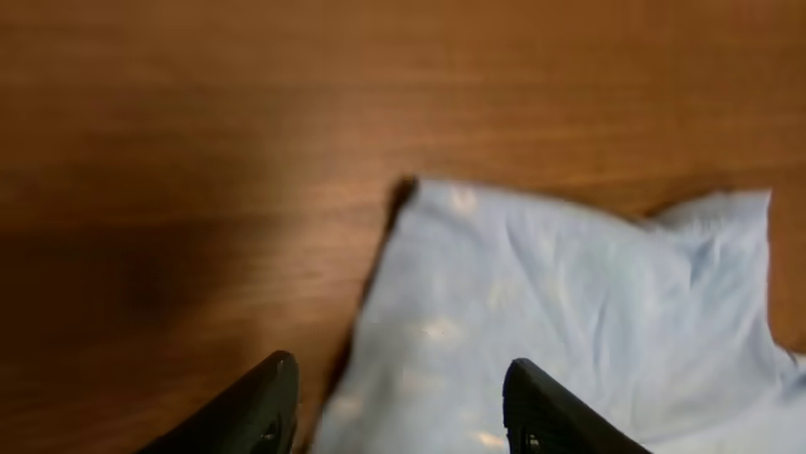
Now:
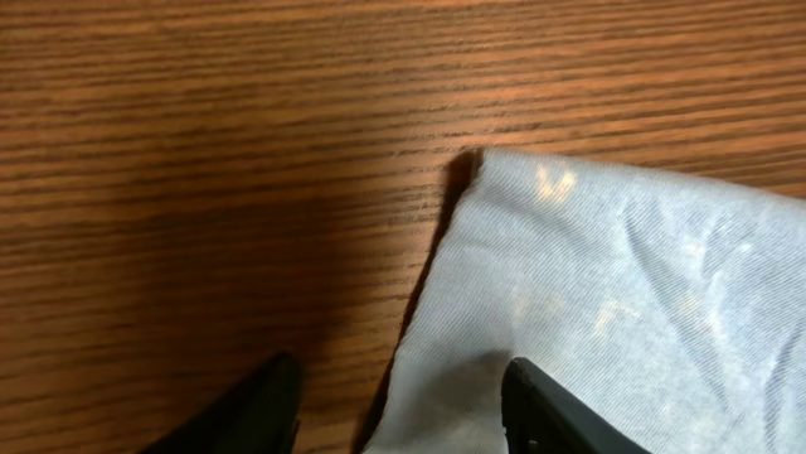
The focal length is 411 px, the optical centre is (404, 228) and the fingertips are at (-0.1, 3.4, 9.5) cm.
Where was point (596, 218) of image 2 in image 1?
[488, 224]
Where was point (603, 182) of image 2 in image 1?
[493, 200]
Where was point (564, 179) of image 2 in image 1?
[470, 199]
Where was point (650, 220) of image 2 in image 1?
[521, 225]
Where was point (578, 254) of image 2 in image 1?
[478, 248]
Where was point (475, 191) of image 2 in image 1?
[413, 205]
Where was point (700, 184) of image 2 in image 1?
[549, 202]
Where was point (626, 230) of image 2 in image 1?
[507, 232]
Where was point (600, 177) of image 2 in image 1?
[491, 197]
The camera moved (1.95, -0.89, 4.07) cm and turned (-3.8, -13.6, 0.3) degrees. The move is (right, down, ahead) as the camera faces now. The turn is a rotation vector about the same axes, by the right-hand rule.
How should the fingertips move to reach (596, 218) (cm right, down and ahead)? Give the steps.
Same point in image 1: (488, 224)
Lens distortion: small
Corrected for the turn = (488, 224) rotated by (3.8, 13.6, -0.3) degrees = (597, 194)
Parallax in y = 194 - 218 = -24 px
Pixels from centre = 194 - 228 = -34 px
Depth = (focal length * move down - pixels from centre * move ahead) / parallax = (411 * (-0.89) - (-34) * 4.07) / (-24) = (-365.79 - (-138.38)) / (-24) = -227.41 / (-24) = 9.5 cm
Right of the camera = (x - centre x) * depth / focal length = (596 - 404) * 9.5 / 411 = 4.4 cm
Down from the camera = (y - centre y) * depth / focal length = (218 - 228) * 9.5 / 411 = -0.2 cm
From the fingertips = (right, down, depth) - fingertips = (4.4, -0.2, 9.5) - (-0.1, 3.4, 9.5) = (4.5, -3.6, 0.0) cm
Between the fingers? no
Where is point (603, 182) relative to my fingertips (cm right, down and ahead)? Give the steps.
Same point in image 1: (493, 200)
Lens distortion: small
Corrected for the turn = (493, 200) rotated by (3.8, 13.6, -0.3) degrees = (604, 168)
Parallax in y = 168 - 182 = -14 px
Pixels from centre = 168 - 228 = -60 px
Depth = (focal length * move down - pixels from centre * move ahead) / parallax = (411 * (-0.89) - (-60) * 4.07) / (-14) = (-365.79 - (-244.2)) / (-14) = -121.59 / (-14) = 8.7 cm
Right of the camera = (x - centre x) * depth / focal length = (603 - 404) * 8.7 / 411 = 4.2 cm
Down from the camera = (y - centre y) * depth / focal length = (182 - 228) * 8.7 / 411 = -1.0 cm
From the fingertips = (right, down, depth) - fingertips = (4.2, -1.0, 8.7) - (-0.1, 3.4, 9.5) = (4.3, -4.4, -0.8) cm
Between the fingers? no
